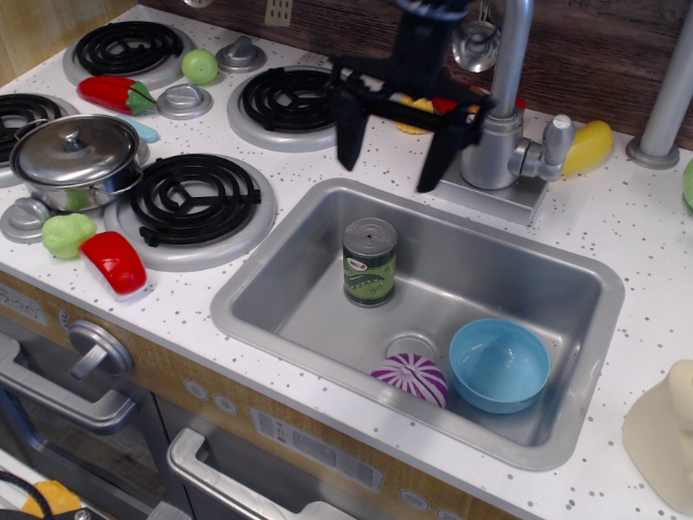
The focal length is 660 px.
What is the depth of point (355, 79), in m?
0.399
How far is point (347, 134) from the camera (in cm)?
40.6
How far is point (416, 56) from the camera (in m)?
0.369
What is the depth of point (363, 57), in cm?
39.8
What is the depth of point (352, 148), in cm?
41.1
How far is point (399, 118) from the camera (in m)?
0.401
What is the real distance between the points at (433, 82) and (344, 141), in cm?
6.7
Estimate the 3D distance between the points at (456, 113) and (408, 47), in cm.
4.9
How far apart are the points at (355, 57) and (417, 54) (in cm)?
4.5
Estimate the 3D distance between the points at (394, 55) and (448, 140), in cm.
5.9
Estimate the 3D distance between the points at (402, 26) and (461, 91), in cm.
5.4
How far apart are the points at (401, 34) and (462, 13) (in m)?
0.035
